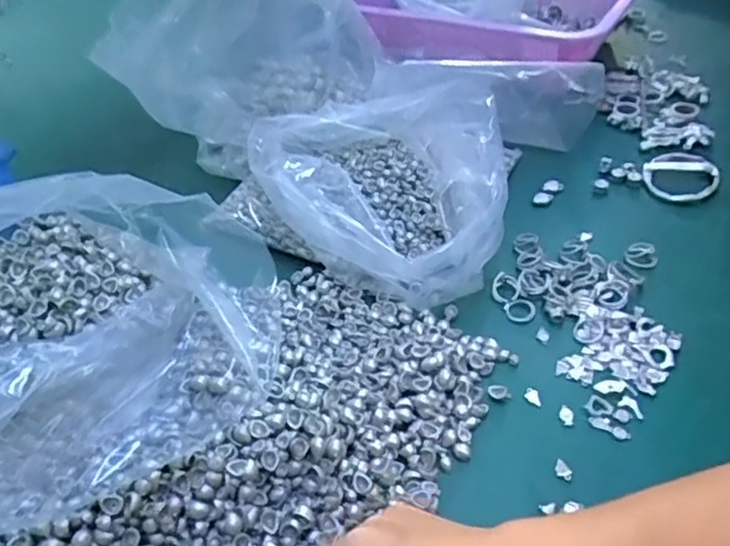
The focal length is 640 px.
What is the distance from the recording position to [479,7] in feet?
2.303

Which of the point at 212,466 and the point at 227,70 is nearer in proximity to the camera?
the point at 212,466

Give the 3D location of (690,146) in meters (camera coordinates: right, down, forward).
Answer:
(0.279, -0.108, 0.552)

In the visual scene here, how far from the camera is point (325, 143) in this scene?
0.538m

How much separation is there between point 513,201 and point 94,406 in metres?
0.360

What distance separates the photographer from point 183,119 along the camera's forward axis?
1.936 feet

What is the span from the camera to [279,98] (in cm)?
61.9

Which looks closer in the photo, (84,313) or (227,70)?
(84,313)

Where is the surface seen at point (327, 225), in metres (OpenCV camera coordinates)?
(-0.028, -0.036, 0.488)

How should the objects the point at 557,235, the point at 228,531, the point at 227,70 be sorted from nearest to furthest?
the point at 228,531 < the point at 557,235 < the point at 227,70

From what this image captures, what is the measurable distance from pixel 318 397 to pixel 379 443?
47 millimetres

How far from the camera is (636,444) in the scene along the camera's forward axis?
387 millimetres

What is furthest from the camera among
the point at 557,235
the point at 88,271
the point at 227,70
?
the point at 227,70

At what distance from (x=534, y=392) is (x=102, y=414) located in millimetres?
271

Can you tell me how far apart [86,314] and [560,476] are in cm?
30.6

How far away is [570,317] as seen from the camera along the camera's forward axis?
1.498 feet

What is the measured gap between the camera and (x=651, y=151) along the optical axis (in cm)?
56.3

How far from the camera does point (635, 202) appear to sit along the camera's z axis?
531 mm

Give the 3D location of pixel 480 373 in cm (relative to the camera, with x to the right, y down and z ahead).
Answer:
(7.7, 6.7, 42.9)

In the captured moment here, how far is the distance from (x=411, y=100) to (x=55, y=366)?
0.339 m

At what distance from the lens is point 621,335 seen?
0.435 m

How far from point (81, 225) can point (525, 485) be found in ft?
1.173

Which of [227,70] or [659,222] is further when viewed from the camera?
[227,70]
